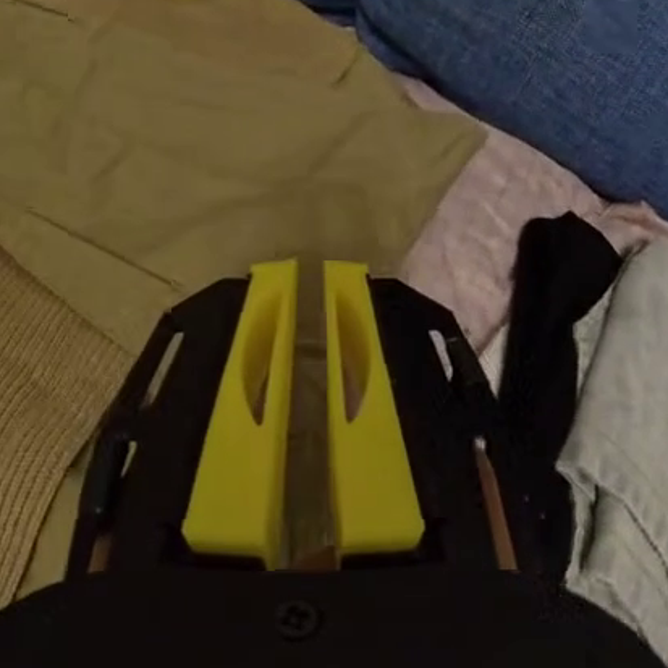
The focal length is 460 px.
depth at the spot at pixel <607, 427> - 0.38 m
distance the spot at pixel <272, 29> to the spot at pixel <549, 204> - 0.49 m
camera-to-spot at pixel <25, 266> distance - 0.37 m
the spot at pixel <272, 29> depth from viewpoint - 0.59 m
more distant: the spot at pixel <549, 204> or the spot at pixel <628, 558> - the spot at pixel <549, 204>
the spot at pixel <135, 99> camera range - 0.48 m
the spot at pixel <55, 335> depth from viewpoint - 0.36 m
